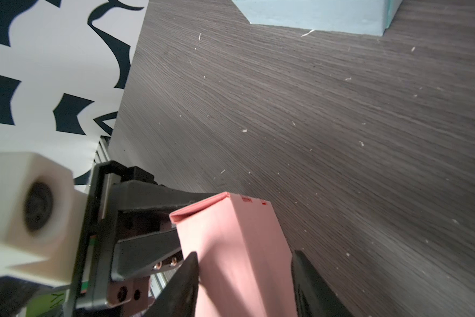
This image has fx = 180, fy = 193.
Q1. Would the light blue box at (349, 12) be cut away before the middle if you cropped the photo bit by bit from its left side?
A1. No.

Q2. To keep the part of the light blue box at (349, 12) in the shot while discarding one half, left or right, which half goes?
A2. Left.

